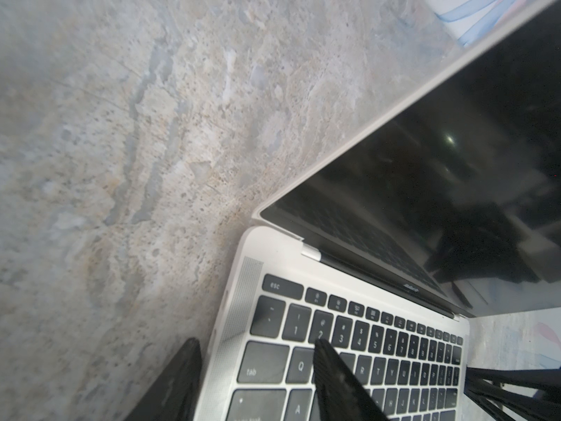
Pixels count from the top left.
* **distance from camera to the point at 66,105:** 7 cm.
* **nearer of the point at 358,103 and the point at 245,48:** The point at 245,48.
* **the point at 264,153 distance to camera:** 12 cm.
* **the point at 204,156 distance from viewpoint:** 10 cm.
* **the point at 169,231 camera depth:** 9 cm.
